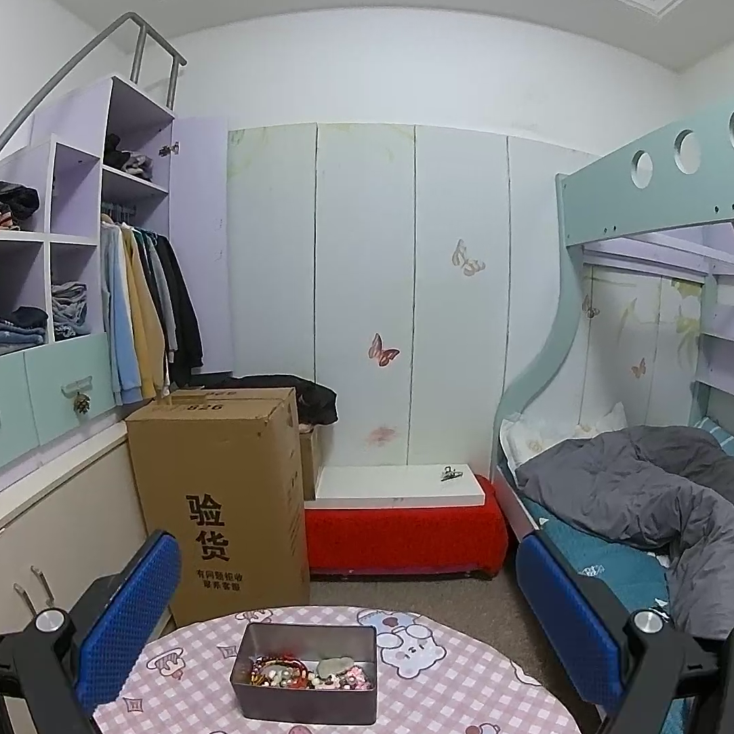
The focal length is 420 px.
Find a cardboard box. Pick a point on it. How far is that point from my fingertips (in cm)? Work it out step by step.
Where the fingertips would meet: pixel (350, 531), depth ≈ 12.9 cm
Cardboard box: pixel (312, 435), depth ≈ 149.2 cm
Forward = object depth - fingertip depth = 149.2 - 12.9 = 136.3 cm
Right of the fingertips ≈ -12.2 cm
Down from the fingertips ≈ 3.2 cm
Total distance = sqrt(forward^2 + right^2 + down^2) = sqrt(136.3^2 + (-12.2)^2 + 3.2^2) = 136.9 cm
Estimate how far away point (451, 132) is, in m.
1.401
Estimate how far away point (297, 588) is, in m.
1.260
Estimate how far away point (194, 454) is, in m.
1.055
